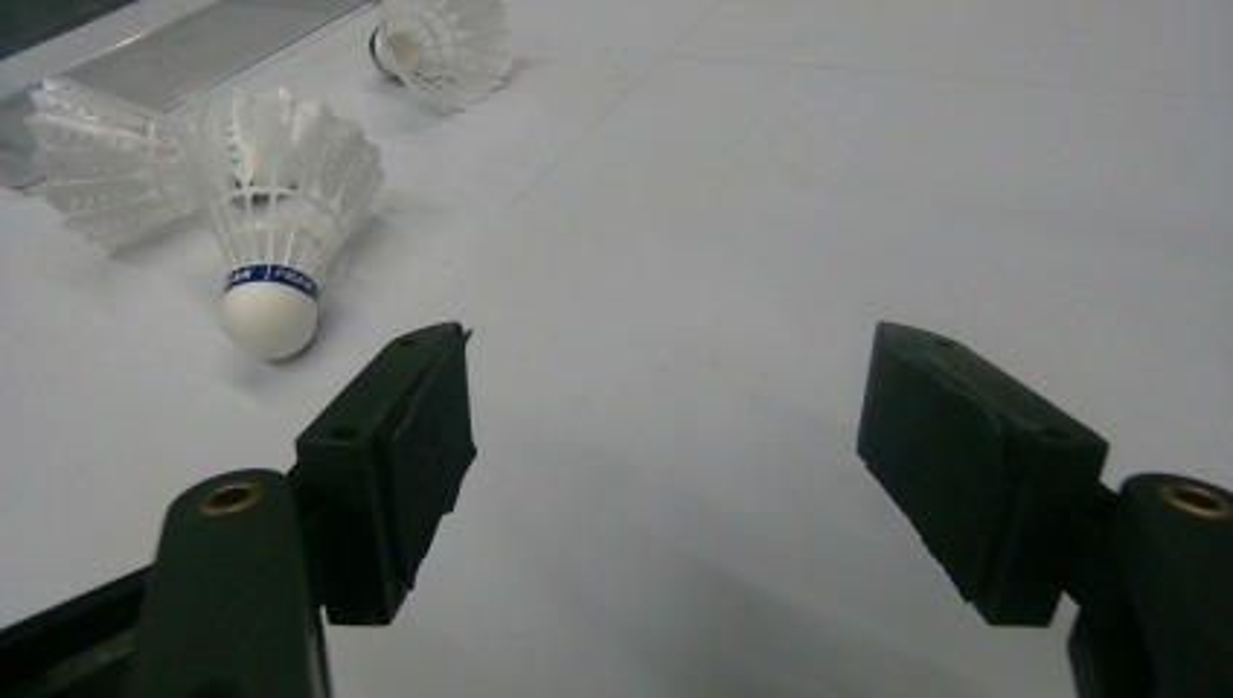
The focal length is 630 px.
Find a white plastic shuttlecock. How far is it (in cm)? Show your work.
Location: (109, 155)
Edge pixels: (101, 94), (123, 246)
Size in pixels = √((123 - 101)² + (246 - 94)²) = 154 px
True size ≈ 5.6 cm
Distance from the camera = focal length · true size / size in pixels = 630 · 5.6 / 154 = 22.9 cm
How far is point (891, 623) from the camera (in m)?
0.119
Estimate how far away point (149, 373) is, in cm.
19.8
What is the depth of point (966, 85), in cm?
25.0
